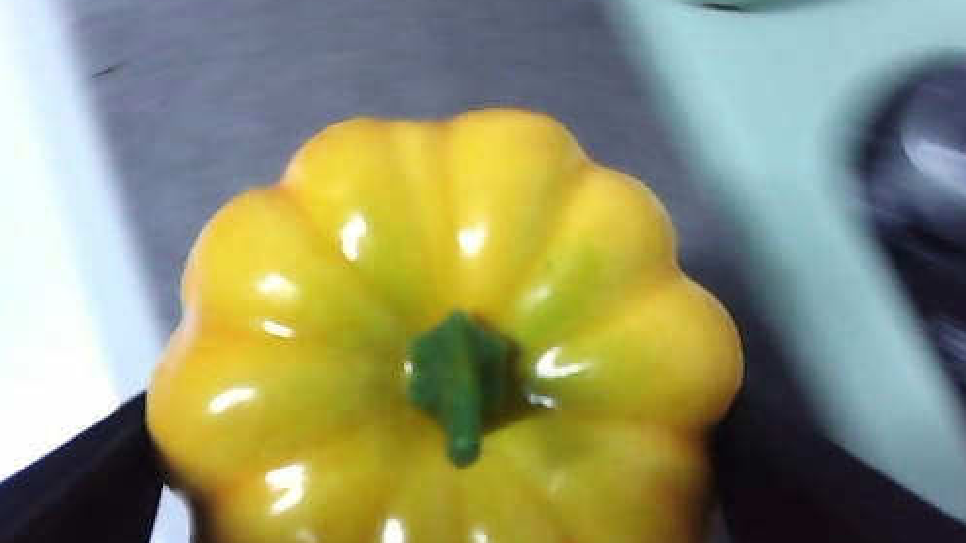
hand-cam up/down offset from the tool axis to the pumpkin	Up 1.7 centimetres.
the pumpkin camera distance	9.9 centimetres.
